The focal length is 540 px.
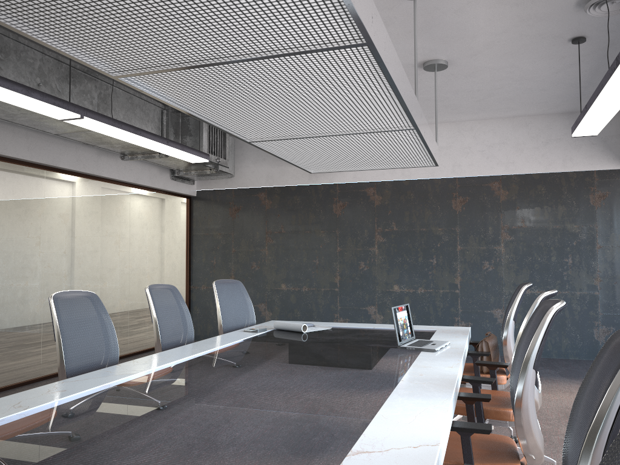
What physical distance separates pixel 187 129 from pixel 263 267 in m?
2.72

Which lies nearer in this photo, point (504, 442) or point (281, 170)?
point (504, 442)

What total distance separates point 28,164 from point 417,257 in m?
5.22

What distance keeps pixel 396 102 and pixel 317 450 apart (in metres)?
2.23

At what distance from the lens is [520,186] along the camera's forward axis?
296 inches

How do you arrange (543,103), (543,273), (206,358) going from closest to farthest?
(206,358), (543,103), (543,273)

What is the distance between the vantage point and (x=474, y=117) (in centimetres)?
760

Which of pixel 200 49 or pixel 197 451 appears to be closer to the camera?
pixel 197 451

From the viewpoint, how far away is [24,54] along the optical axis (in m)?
4.62

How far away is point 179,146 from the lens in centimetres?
545

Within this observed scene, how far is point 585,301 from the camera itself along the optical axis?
7.20m

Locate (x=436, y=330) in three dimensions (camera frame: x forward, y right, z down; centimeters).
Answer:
(451, 107, 83)

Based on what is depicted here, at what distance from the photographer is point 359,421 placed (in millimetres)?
2017

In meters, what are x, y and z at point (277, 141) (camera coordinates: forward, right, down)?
(4.36, -0.26, -0.74)

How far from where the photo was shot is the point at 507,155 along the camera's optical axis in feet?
24.9

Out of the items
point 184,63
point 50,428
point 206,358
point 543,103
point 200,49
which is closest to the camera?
point 50,428

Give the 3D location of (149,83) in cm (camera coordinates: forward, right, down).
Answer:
(293, -87, -81)

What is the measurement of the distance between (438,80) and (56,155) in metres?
4.43

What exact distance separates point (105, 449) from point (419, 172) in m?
6.84

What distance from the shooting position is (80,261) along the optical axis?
22.0ft

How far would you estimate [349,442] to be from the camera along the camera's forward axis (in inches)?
70.0

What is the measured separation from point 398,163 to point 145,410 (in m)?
3.86

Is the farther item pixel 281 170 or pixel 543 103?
pixel 281 170
